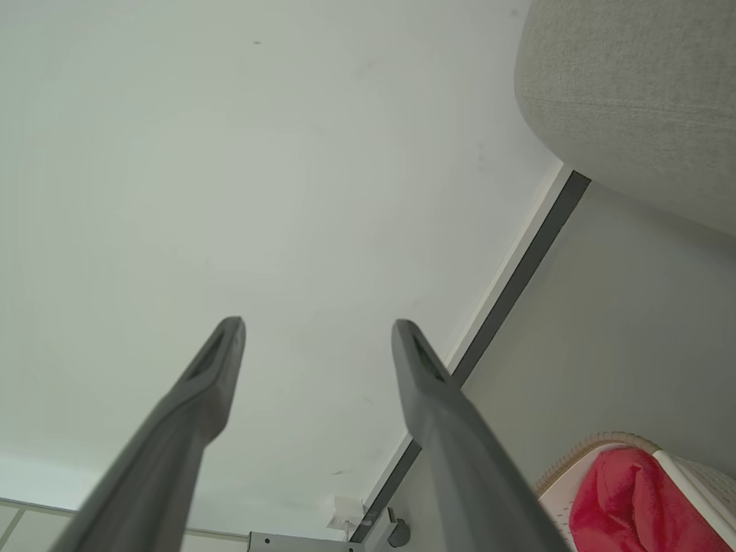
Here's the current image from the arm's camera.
Need depth of the point at (248, 518) from the camera. A rough figure will do.
Estimated at 1023 mm.
Can you tell how far the point at (110, 67) is from the camera? A rough figure will do.
Somewhere near 508 mm.
Checking: how far is the point at (298, 471) from my camera right now? A rough figure will do.
Somewhere near 949 mm.
The point at (647, 77) vs the point at (513, 411): is the first one farther from the camera?
no
How far into the scene is the point at (632, 78), counting from the camera? A rough figure will do.
Maybe 251 mm.
